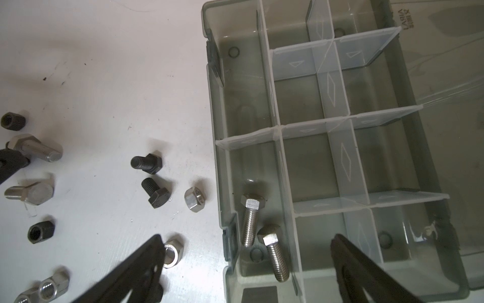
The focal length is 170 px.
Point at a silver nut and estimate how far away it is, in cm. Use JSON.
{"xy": [194, 196], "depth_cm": 18.6}
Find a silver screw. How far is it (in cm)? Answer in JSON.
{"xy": [252, 201], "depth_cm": 17.6}
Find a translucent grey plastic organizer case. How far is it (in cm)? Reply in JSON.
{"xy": [318, 143], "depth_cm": 20.5}
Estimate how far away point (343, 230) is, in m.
0.189
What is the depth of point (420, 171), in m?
0.162
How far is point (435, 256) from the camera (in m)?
0.158
